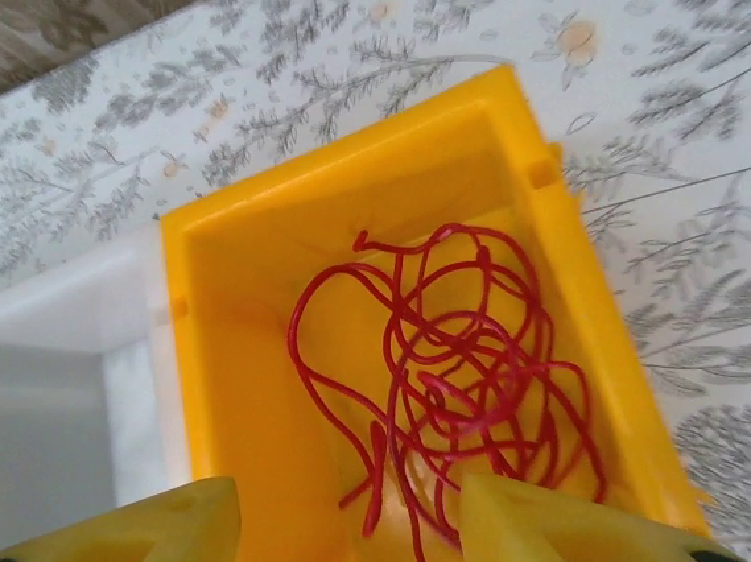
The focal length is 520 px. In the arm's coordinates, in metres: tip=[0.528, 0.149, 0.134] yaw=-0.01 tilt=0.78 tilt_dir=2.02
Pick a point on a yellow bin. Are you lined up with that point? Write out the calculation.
Yellow bin: pixel (463, 157)
Where the gripper would land if lowered straight down: (462, 463)
Offset right in the picture ≈ 0.017 m
Offset up in the picture ≈ 0.090 m
Picture right, in the arm's axes = (cos(yaw), sin(yaw)) = (cos(-0.01), sin(-0.01)) = (1.000, -0.010)
Picture up, in the arm's axes = (-sin(yaw), cos(yaw)) = (0.010, 1.000)
Move = offset right × picture right + offset up × picture up = 0.017 × (1.000, -0.010) + 0.090 × (0.010, 1.000) = (0.018, 0.090) m
Goal = tip + move = (0.528, 0.149) + (0.018, 0.090) = (0.546, 0.239) m
Length of the move = √(0.018² + 0.090²) = 0.092 m
Lined up (within 0.02 m)? 0.092 ≥ 0.02, so no
